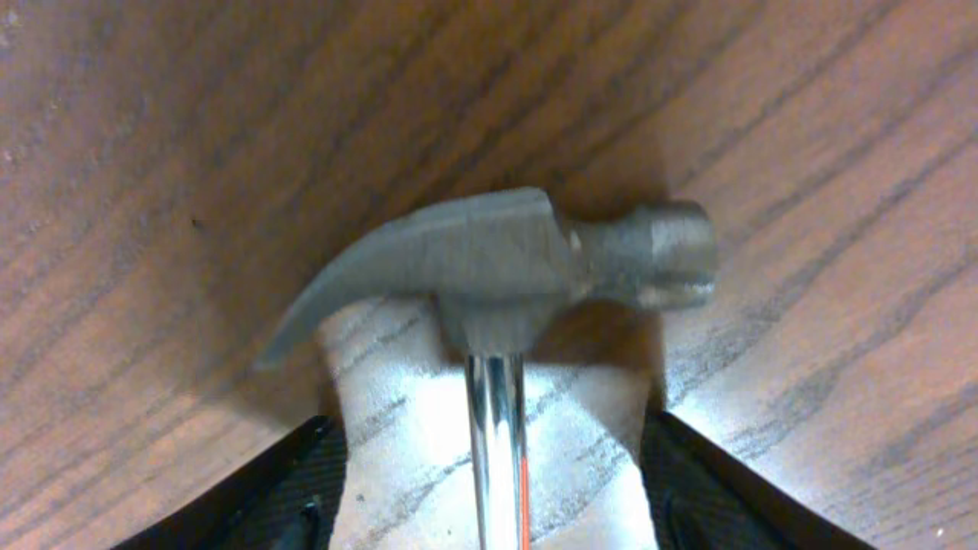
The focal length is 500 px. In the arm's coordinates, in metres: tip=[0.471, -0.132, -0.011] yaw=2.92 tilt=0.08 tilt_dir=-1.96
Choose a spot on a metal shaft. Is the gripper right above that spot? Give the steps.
Metal shaft: pixel (494, 373)
Where the gripper would land: (483, 454)
Error right in the picture: about 0.002 m
Error up in the picture: about 0.022 m
Picture right, in the arm's axes = (cos(yaw), sin(yaw)) = (cos(2.92), sin(2.92)) = (-0.976, 0.220)
Picture up, in the arm's axes = (-sin(yaw), cos(yaw)) = (-0.220, -0.976)
Move = error right * picture right + error up * picture up = 0.002 * (-0.976, 0.220) + 0.022 * (-0.220, -0.976) = (-0.007, -0.021) m
Goal = tip + move = (0.471, -0.132) + (-0.007, -0.021) = (0.464, -0.153) m
Distance to move = sqrt((-0.007)^2 + (-0.021)^2) = 0.022 m
Lined up (within 0.02 m)? 0.022 >= 0.02, so no
